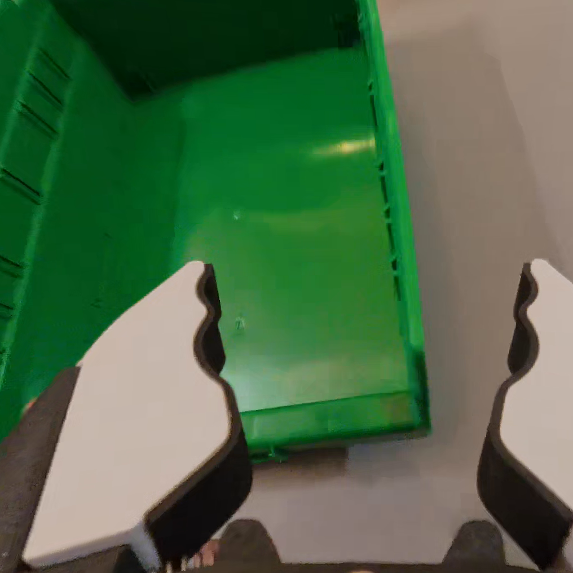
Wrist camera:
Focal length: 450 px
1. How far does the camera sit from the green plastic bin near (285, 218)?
Maybe 0.286 m.
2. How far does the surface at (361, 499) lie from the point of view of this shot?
The depth is 0.208 m.
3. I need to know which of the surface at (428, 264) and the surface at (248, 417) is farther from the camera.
The surface at (428, 264) is deeper.
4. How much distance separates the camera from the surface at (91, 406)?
The surface at (91, 406) sits about 0.086 m away.
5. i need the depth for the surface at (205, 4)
Estimated at 0.320 m.
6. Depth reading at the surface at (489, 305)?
Maybe 0.221 m.
